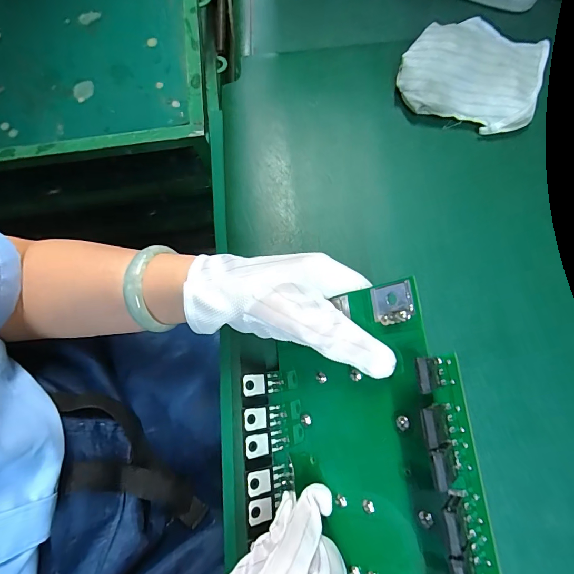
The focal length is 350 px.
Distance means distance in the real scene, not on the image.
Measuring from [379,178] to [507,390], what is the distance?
0.200 m

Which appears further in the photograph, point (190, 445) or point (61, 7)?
point (61, 7)

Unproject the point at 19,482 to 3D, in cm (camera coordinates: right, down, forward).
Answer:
(-17.9, 13.1, 23.6)

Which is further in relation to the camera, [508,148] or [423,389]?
[508,148]

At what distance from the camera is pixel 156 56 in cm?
50.7

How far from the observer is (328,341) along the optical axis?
0.207 m

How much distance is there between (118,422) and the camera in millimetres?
334

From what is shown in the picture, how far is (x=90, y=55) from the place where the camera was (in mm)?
522

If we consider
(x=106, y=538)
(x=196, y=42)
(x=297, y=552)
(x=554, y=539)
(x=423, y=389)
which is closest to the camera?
(x=423, y=389)

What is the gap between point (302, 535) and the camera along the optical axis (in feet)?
0.638

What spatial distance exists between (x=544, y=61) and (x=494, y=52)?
0.145ft

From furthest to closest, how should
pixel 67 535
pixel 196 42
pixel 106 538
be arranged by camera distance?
1. pixel 196 42
2. pixel 106 538
3. pixel 67 535

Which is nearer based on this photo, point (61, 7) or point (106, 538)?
point (106, 538)

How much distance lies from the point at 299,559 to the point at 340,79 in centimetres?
38.6

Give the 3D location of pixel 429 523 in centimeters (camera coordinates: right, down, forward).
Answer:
(7.4, 12.2, 18.1)

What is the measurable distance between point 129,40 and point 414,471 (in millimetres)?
642

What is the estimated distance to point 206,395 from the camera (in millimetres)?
335

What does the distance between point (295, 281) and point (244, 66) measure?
0.843 ft

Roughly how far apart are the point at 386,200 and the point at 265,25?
229 millimetres

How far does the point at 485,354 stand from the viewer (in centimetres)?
27.5

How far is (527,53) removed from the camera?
311 millimetres

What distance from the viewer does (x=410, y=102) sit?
31.6cm

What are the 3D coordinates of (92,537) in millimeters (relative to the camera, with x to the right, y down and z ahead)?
(-170, 219, 307)
